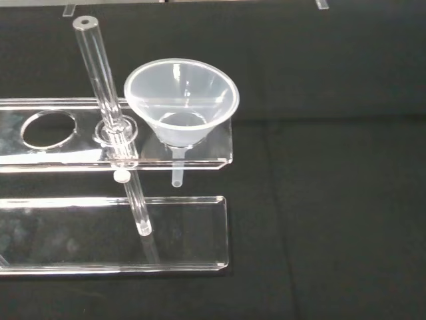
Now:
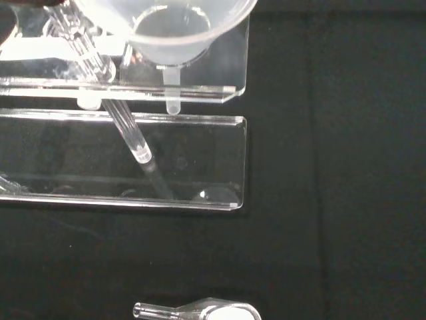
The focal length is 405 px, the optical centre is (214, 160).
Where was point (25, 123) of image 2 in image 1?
[44, 210]
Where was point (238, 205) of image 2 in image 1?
[224, 264]
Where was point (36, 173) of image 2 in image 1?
[54, 250]
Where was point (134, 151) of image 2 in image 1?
[138, 225]
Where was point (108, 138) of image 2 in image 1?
[115, 218]
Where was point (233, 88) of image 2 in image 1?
[225, 159]
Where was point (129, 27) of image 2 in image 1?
[154, 124]
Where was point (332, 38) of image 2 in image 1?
[285, 138]
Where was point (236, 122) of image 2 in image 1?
[217, 200]
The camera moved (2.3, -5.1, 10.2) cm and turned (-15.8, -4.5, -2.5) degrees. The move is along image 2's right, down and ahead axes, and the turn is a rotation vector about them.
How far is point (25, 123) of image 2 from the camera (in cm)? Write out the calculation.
Match in image 1: (44, 210)
Lens distortion: small
Corrected for the turn = (44, 210) rotated by (15.8, 4.5, 2.5) degrees = (80, 91)
Shift in x = 80 - 25 = 55 px
Pixels from centre = 80 - 214 = -134 px
Depth = (focal length * move right - pixels from centre * move ahead) / shift = (405 * 2.3 - (-134) * 10.2) / 55 = (931.5 - (-1366.8)) / 55 = 2298.3 / 55 = 41.8 cm
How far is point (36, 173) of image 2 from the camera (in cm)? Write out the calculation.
Match in image 1: (54, 250)
Lens distortion: small
Corrected for the turn = (54, 250) rotated by (15.8, 4.5, 2.5) degrees = (91, 130)
Shift in x = 91 - 36 = 55 px
Pixels from centre = 91 - 214 = -123 px
Depth = (focal length * move right - pixels from centre * move ahead) / shift = (405 * 2.3 - (-123) * 10.2) / 55 = (931.5 - (-1254.6)) / 55 = 2186.1 / 55 = 39.7 cm
